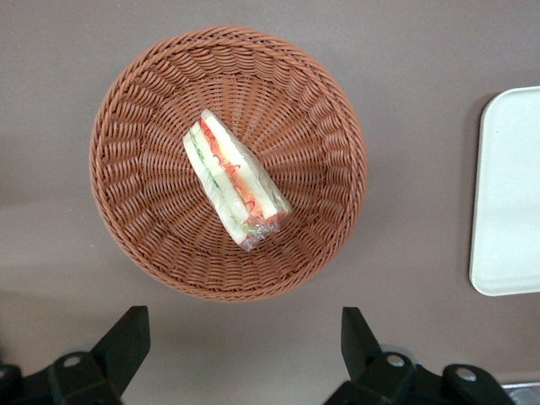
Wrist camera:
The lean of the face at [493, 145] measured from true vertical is 89 deg.
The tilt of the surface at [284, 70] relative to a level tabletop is 65 deg.
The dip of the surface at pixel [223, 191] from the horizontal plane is 48 deg.
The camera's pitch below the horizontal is 75 deg.
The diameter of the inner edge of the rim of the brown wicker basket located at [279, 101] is 27.3 centimetres.
